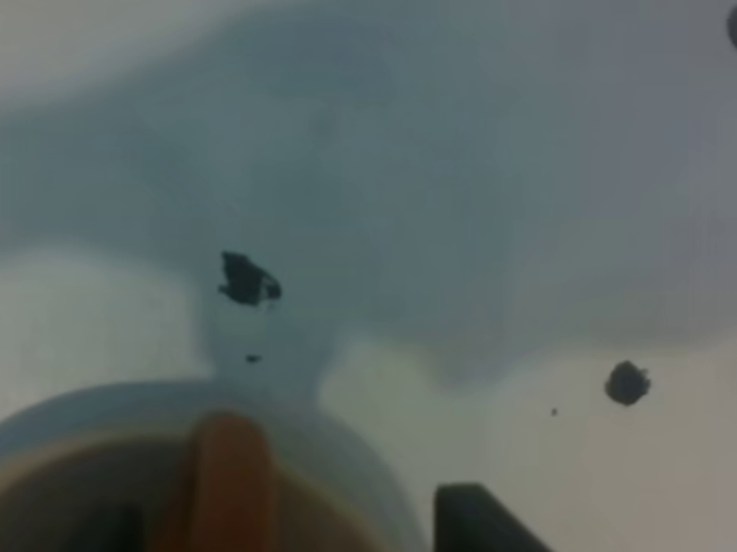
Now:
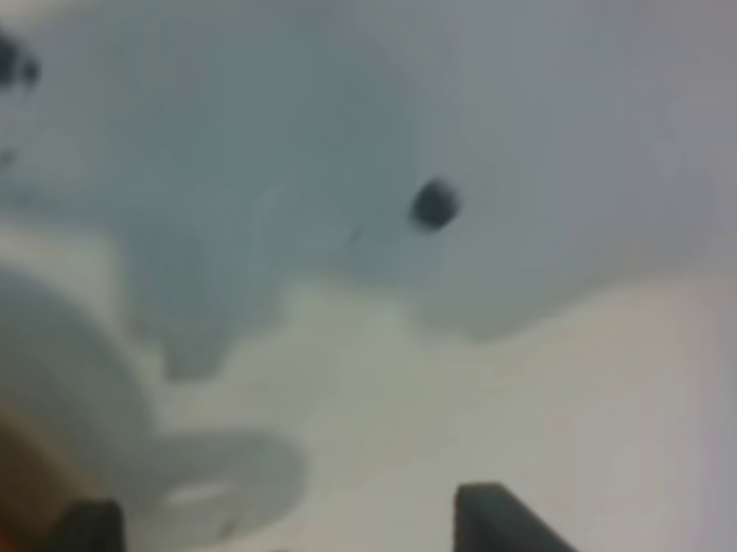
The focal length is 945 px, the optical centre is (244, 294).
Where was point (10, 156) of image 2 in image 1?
[256, 362]
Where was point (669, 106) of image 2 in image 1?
out of view
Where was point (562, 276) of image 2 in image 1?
out of view
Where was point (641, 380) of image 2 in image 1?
out of view
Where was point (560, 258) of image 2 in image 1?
out of view
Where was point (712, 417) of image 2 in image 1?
out of view
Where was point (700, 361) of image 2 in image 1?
out of view
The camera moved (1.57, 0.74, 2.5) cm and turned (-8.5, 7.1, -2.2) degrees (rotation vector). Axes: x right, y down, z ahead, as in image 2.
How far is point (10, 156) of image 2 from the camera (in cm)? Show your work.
Match in image 1: (256, 362)
Lens distortion: small
Without the rotation = (256, 362) rotated by (8.5, -7.1, 2.2) degrees = (138, 220)
Shift in x = 138 - 10 = 128 px
Pixels from centre = 138 - 244 = -106 px
Depth = (focal length * move right - pixels from centre * move ahead) / shift = (945 * 1.57 - (-106) * 2.5) / 128 = (1483.65 - (-265)) / 128 = 1748.65 / 128 = 13.7 cm
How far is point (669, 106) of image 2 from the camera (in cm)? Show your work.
Match in image 1: out of view, so can't triangulate
Estimated depth ≈ 14.9 cm
